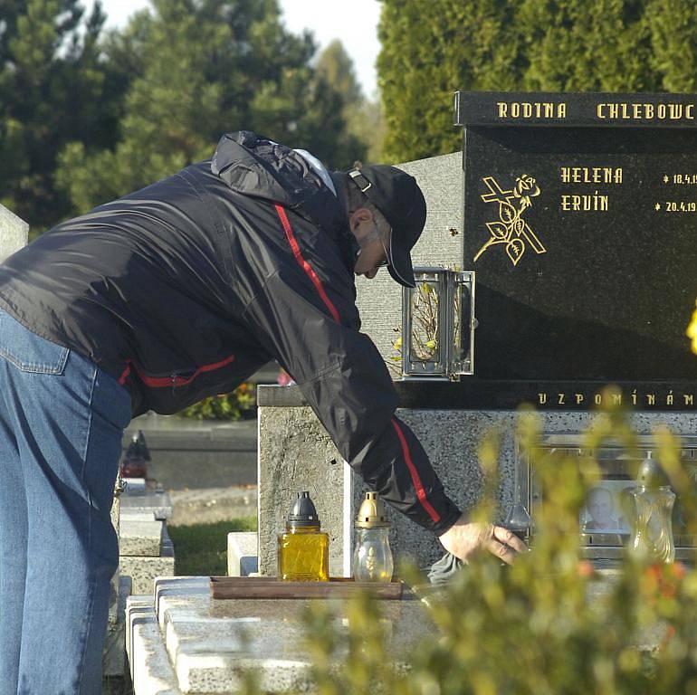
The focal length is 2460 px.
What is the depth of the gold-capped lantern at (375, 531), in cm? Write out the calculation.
Endpoints: (373, 491), (373, 582)
Real size ≈ 23.1 cm
Size in the image = 582 - 491 = 91 px
Distance from the camera = focal length × real size / size in the image = 2460 × 23.1 / 91 = 624.5 cm
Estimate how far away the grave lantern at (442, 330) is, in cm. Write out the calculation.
Endpoints: (437, 266), (437, 379)
Real size ≈ 36.8 cm
Size in the image = 379 - 266 = 113 px
Distance from the camera = focal length × real size / size in the image = 2460 × 36.8 / 113 = 801.1 cm
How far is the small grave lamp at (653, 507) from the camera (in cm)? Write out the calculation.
Endpoints: (650, 453), (650, 553)
Real size ≈ 30.0 cm
Size in the image = 553 - 453 = 100 px
Distance from the camera = focal length × real size / size in the image = 2460 × 30.0 / 100 = 738.0 cm
